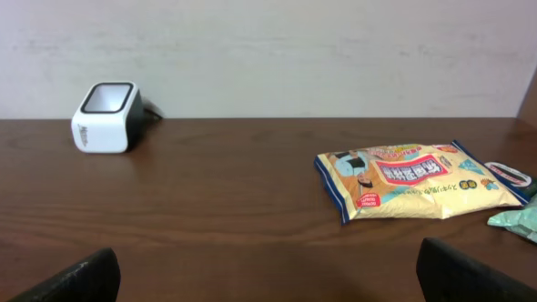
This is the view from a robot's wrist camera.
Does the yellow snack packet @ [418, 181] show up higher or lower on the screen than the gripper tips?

higher

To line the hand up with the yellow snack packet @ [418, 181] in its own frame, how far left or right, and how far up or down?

19.4 cm to the right / 10.1 cm down

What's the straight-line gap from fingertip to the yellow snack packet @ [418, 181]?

~33.2 cm

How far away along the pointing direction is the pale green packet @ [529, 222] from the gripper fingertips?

~19.2 cm

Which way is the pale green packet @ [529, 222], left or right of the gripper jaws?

right

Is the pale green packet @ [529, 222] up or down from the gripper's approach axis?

down

